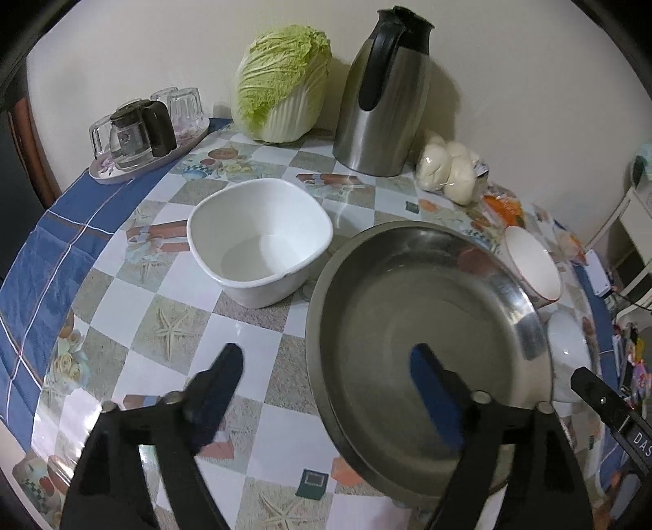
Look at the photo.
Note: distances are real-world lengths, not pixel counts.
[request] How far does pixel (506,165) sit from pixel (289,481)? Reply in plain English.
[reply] approx 64.8 centimetres
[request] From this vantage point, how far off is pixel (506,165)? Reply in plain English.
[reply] Looks like 40.7 centimetres.
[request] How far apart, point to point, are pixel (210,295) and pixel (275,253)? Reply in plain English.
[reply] approx 7.7 centimetres
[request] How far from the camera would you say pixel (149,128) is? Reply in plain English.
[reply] Depth: 27.5 centimetres.
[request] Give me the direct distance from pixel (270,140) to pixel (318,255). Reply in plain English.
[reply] It comes to 29.5 centimetres.
